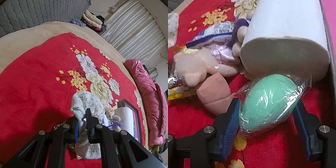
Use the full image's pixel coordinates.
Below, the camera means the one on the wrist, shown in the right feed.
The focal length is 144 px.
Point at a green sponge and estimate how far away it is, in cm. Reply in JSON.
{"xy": [268, 104], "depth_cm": 10.9}
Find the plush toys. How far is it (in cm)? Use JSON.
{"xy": [196, 71], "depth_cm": 14.9}
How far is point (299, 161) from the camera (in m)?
0.105
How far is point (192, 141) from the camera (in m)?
0.061
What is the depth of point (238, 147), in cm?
12.7
